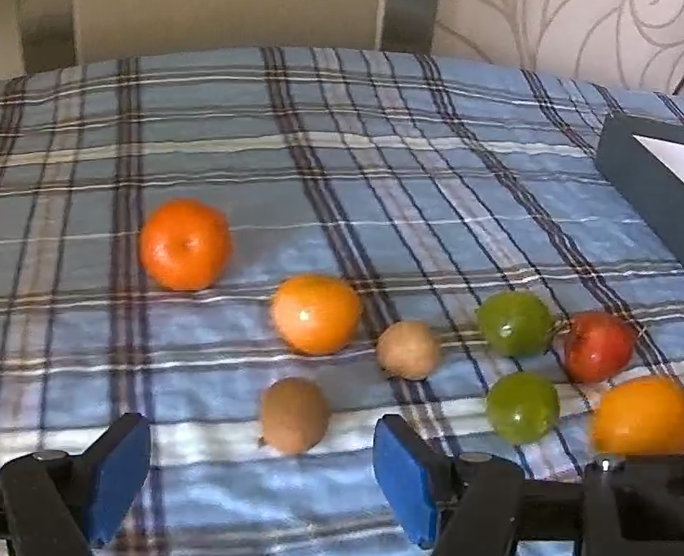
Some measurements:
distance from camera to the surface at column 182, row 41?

About 20.1 inches.

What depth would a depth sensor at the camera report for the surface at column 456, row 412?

It's roughly 8.8 inches from the lens.

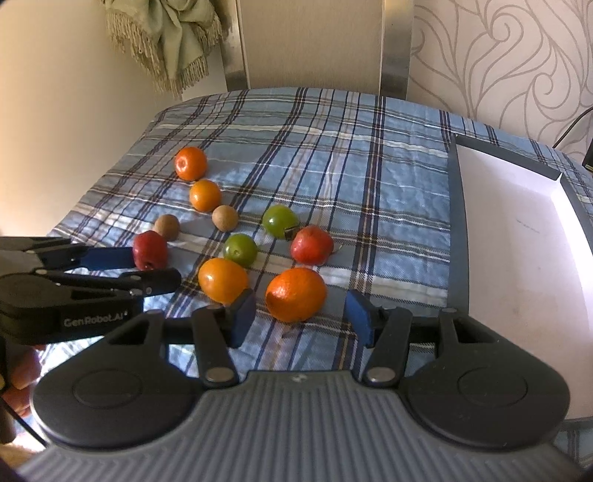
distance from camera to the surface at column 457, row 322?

About 2.9 inches.

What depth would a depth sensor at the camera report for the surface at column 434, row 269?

It's roughly 7.8 inches from the lens.

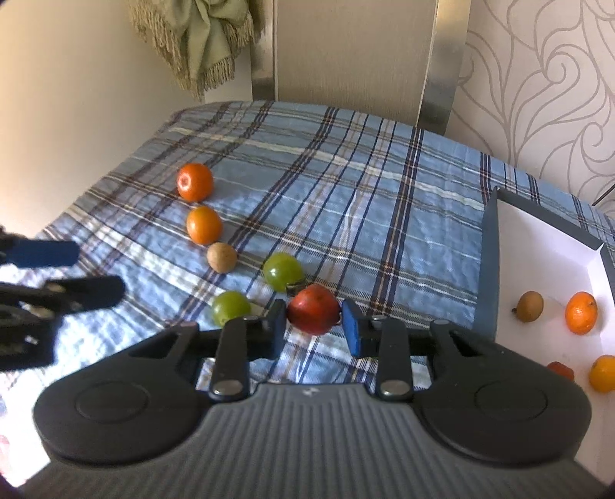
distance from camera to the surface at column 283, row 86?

About 19.9 inches.

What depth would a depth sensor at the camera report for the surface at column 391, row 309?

It's roughly 7.6 inches from the lens.

